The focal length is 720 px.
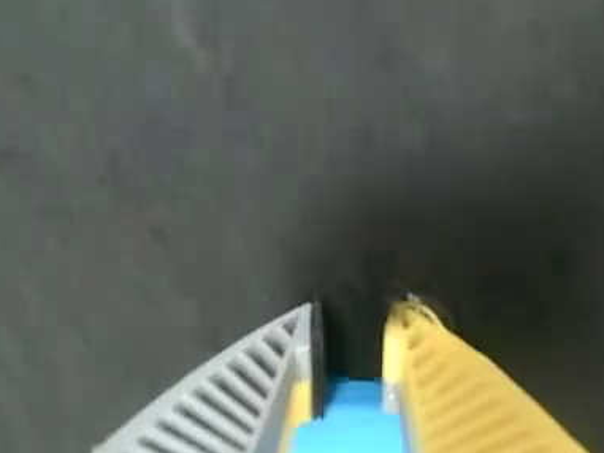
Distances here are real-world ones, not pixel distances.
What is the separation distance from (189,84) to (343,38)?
29 mm

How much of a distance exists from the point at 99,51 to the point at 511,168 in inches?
3.03

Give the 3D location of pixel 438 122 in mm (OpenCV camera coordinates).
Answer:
(25, -19, 129)

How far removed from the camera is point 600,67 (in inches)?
4.78

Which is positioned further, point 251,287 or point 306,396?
point 251,287

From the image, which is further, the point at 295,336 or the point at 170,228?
the point at 170,228

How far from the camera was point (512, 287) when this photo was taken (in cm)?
14.0

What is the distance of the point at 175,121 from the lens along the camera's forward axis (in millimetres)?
134

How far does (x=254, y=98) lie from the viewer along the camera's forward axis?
0.430 ft

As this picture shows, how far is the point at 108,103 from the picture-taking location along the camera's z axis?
0.134 meters

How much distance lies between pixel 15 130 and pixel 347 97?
6.2 cm

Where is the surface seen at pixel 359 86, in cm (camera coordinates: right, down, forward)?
(1.0, -2.5, 12.8)

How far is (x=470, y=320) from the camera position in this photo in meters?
0.144

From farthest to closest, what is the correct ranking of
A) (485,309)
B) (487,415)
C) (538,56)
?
(485,309) → (538,56) → (487,415)

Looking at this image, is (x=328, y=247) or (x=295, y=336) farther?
(x=328, y=247)

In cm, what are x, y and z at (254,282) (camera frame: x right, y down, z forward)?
(-0.9, 1.1, 14.6)

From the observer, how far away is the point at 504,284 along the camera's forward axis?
5.52 inches

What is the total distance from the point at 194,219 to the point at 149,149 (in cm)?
1.6

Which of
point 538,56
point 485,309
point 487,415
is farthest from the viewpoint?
point 485,309

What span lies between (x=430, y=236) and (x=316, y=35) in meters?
0.044

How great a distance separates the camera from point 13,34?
0.431ft

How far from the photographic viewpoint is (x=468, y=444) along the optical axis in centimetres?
9.1
